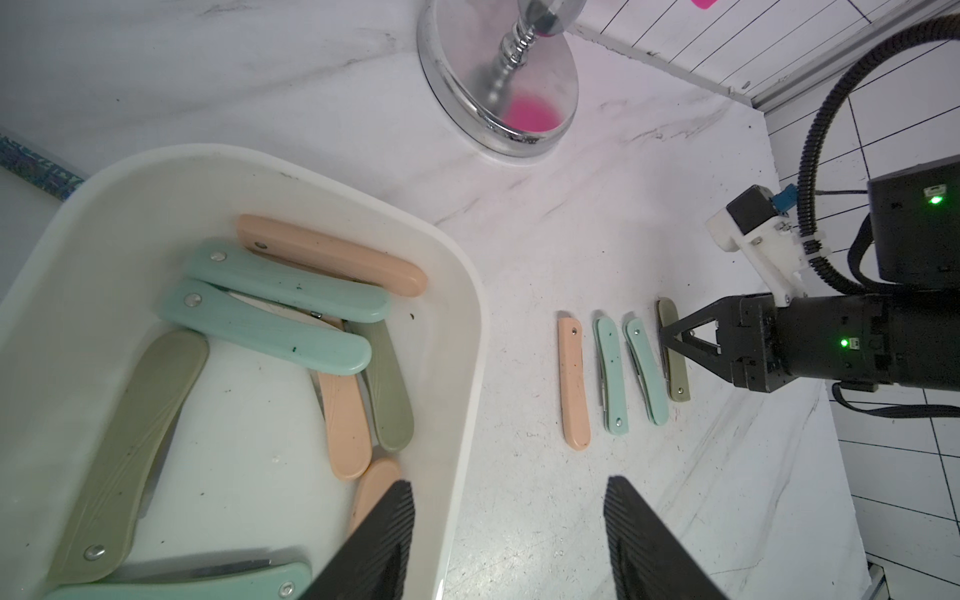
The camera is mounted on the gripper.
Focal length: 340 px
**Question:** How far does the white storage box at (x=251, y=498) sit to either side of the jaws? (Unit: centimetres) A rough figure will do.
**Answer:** left by 12 centimetres

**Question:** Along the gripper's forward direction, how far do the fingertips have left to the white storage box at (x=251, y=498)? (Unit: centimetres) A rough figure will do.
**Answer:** 5 centimetres

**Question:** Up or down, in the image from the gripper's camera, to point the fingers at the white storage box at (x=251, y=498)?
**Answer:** down

